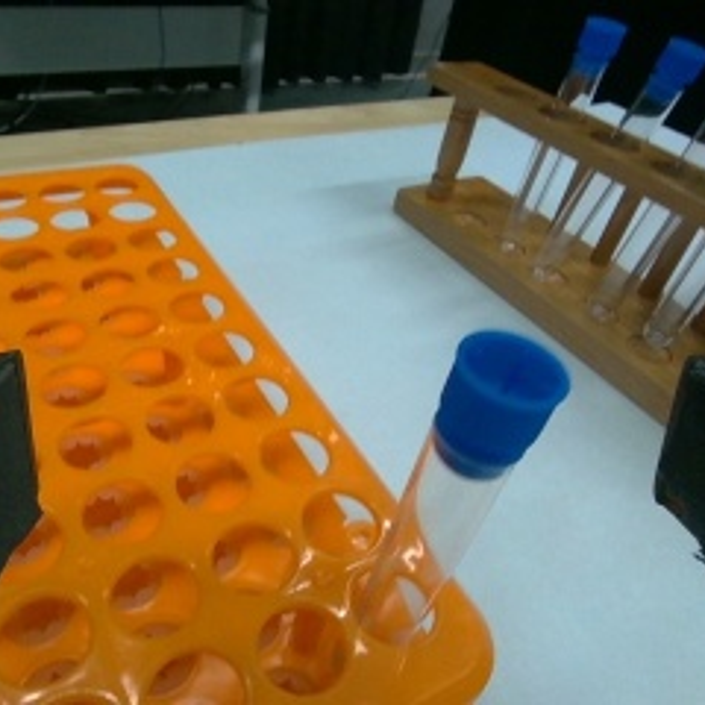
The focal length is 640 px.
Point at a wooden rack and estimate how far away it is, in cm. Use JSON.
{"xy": [456, 207], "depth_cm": 36.4}
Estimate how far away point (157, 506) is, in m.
0.149
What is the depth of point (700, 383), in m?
0.075
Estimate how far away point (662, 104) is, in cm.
25.5
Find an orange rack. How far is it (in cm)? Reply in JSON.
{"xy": [168, 594], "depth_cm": 13.5}
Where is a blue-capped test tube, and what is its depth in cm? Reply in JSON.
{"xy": [506, 386], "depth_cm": 9.4}
